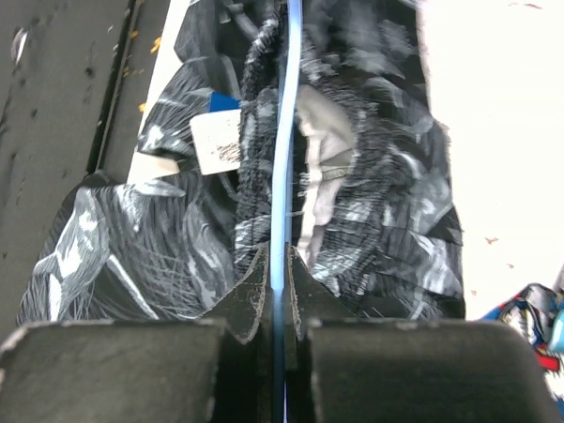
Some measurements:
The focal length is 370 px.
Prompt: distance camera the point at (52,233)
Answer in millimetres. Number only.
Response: 240

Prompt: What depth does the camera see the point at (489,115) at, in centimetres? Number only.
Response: 34.4

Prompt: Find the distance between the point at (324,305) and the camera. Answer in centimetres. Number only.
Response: 8.9

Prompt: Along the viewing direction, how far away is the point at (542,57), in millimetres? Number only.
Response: 365

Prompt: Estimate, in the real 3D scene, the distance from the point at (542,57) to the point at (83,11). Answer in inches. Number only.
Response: 16.7

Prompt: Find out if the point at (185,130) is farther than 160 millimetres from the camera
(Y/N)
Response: Y

